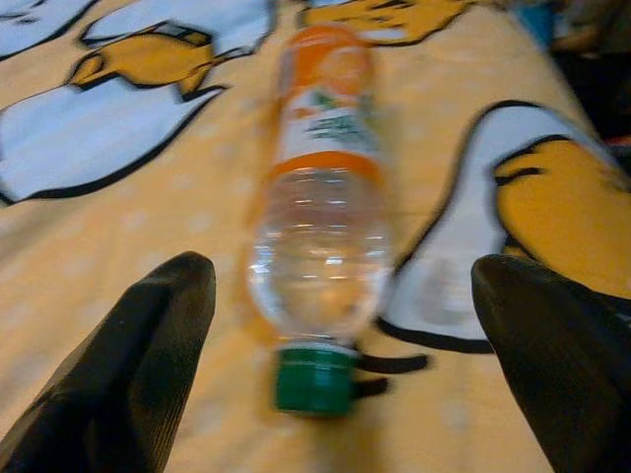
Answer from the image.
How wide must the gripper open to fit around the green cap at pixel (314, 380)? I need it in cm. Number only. 2.8
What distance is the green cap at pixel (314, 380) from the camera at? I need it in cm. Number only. 13.7
